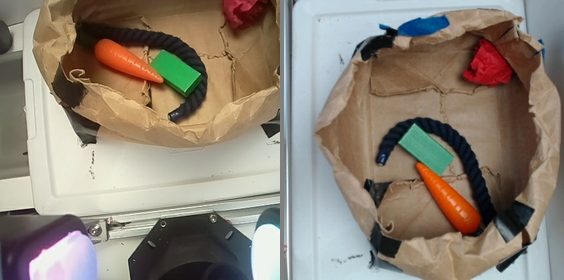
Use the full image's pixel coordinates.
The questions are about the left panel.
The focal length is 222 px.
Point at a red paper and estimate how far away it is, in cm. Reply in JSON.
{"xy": [243, 3], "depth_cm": 24.1}
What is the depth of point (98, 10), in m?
0.28
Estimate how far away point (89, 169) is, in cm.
27.7
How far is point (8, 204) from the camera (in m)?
0.28
